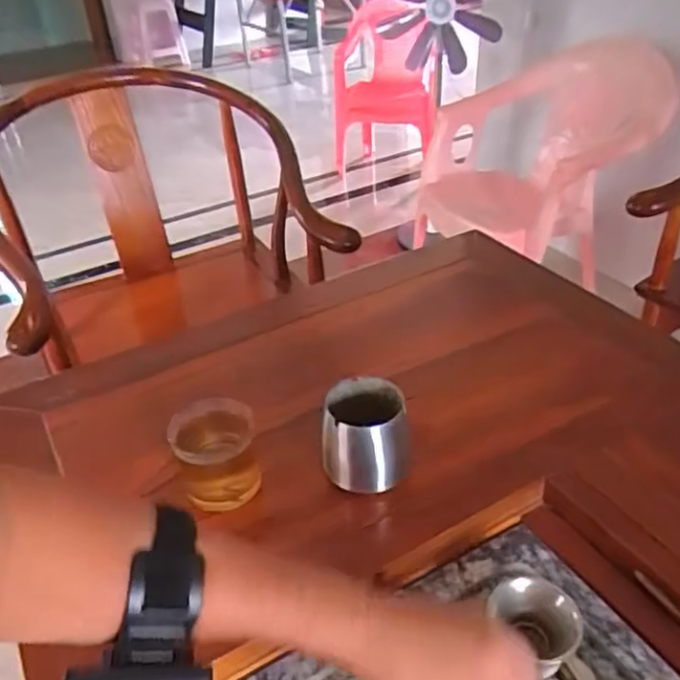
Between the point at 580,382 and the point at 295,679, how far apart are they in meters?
0.447

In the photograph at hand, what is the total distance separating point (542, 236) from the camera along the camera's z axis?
5.455ft

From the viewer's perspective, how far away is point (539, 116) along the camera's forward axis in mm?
1928

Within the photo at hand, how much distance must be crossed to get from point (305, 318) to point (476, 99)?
1.300 meters

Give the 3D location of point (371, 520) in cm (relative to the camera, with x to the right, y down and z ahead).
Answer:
(3.0, 17.1, 61.7)

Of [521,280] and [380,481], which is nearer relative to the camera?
[380,481]

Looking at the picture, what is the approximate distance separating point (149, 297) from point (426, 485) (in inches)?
39.73

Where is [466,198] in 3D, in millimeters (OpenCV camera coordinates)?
(365, -409, 1898)

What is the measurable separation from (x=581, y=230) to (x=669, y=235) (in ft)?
1.963

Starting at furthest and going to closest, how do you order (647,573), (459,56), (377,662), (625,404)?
(459,56)
(625,404)
(647,573)
(377,662)

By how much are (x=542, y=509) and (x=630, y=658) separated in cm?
14.8

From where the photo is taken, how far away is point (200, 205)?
2798 millimetres

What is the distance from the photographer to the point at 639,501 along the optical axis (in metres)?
0.615

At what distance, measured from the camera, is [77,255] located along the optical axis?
2.460 meters

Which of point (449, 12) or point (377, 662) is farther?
point (449, 12)

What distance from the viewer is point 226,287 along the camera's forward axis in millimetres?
1482

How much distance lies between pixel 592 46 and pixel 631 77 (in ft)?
0.442

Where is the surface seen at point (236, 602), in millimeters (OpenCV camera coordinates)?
(-53, 135, 335)

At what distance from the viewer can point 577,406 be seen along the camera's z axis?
0.720 meters

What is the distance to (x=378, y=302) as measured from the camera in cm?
90.2

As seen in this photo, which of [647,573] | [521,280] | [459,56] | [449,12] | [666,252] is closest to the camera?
[647,573]

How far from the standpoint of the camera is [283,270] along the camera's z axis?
59.30 inches

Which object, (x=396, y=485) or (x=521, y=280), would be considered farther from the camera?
(x=521, y=280)
